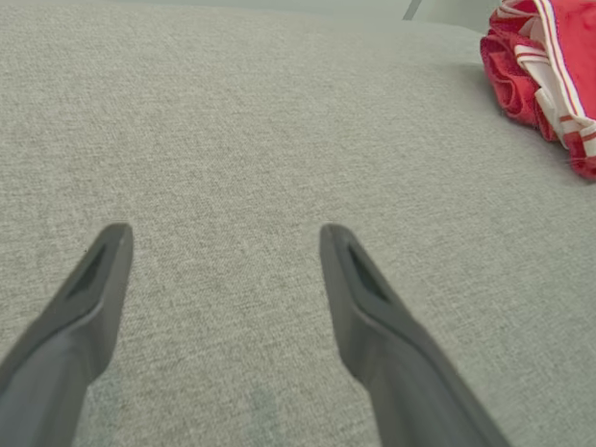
> Tell me: the spot at (x=472, y=159) or the spot at (x=2, y=128), which is nearer the camera?
1) the spot at (x=2, y=128)
2) the spot at (x=472, y=159)
1) the spot at (x=2, y=128)
> Tell me: the spot at (x=294, y=338) or the spot at (x=589, y=241), which is nearer the camera?
1) the spot at (x=589, y=241)
2) the spot at (x=294, y=338)
2) the spot at (x=294, y=338)
> Tell me: the spot at (x=168, y=196) or the spot at (x=248, y=405), which is nearer the camera?
1) the spot at (x=168, y=196)
2) the spot at (x=248, y=405)
2) the spot at (x=248, y=405)
